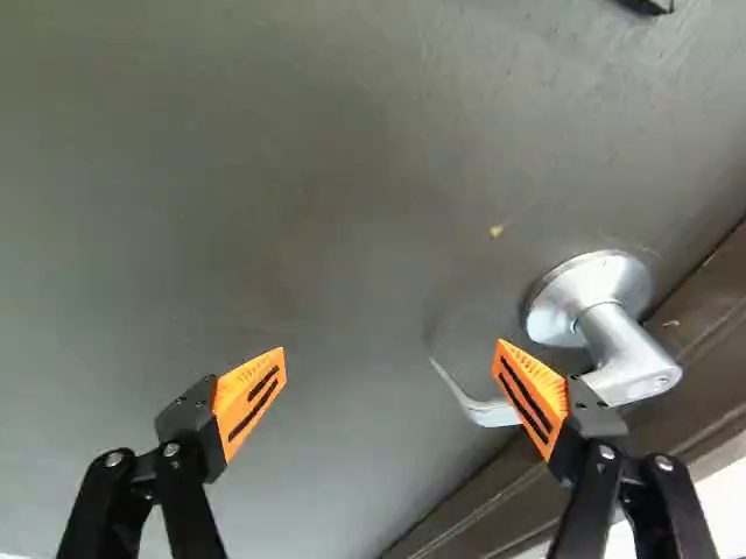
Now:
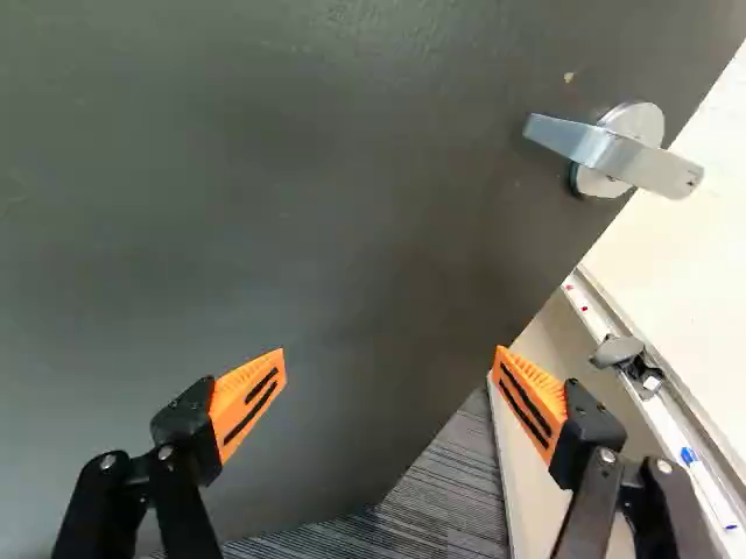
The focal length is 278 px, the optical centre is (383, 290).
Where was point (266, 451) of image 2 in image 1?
hidden
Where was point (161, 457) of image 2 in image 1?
on the gripper
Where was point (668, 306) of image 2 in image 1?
hidden
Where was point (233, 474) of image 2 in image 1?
hidden
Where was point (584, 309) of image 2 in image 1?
hidden
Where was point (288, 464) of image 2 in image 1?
hidden
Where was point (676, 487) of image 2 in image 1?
on the gripper
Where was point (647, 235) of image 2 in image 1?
hidden
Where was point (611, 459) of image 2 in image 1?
on the gripper
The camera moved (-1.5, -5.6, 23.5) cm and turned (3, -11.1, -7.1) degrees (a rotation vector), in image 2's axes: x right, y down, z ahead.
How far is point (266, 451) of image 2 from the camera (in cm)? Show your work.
Same point in image 1: hidden, so can't triangulate
Depth ≈ 42.2 cm
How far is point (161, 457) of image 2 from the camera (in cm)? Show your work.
Same point in image 1: it moves with the camera, so can't triangulate
Depth ≈ 9.8 cm
